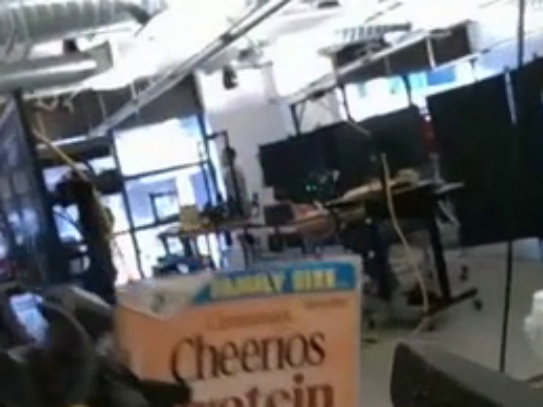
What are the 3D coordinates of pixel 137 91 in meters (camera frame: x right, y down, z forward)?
(-1.037, -0.863, 5.216)

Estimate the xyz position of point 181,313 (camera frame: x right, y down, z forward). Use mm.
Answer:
(-73, 89, 542)

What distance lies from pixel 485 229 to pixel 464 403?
5.24 m

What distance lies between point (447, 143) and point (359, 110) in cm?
69.1

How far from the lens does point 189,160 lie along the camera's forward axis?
207.34 inches

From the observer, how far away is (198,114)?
5307 millimetres

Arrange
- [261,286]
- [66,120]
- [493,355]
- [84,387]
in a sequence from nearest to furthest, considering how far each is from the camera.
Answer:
[84,387], [261,286], [493,355], [66,120]

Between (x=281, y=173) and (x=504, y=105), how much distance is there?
1558 mm

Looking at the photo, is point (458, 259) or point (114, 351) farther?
point (458, 259)

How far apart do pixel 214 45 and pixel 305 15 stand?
0.75 m

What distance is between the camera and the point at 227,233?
5262 millimetres

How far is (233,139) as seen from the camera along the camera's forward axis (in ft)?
17.60

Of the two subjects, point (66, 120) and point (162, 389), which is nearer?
point (162, 389)

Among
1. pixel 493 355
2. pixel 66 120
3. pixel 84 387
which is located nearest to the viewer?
pixel 84 387

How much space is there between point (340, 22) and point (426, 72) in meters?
0.76

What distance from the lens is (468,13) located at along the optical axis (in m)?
5.69

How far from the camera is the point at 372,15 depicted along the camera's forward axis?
564.6 centimetres

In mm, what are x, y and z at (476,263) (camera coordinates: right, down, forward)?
(1453, 450, 5365)

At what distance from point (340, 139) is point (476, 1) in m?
1.49

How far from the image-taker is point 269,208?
532.4cm

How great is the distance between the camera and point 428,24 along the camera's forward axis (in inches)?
223.50

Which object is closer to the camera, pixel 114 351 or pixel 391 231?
pixel 114 351

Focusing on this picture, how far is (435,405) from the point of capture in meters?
0.10
